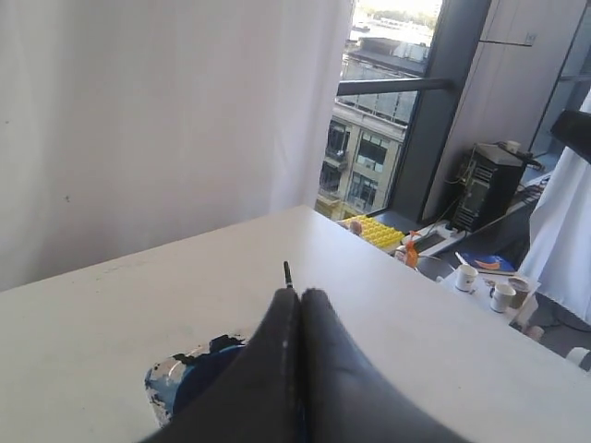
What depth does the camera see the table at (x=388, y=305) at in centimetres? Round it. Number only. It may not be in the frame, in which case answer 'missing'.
79
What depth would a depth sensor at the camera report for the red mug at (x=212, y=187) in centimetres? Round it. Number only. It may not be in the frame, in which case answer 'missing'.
missing
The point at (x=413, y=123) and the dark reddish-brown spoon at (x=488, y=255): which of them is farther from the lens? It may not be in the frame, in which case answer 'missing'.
missing
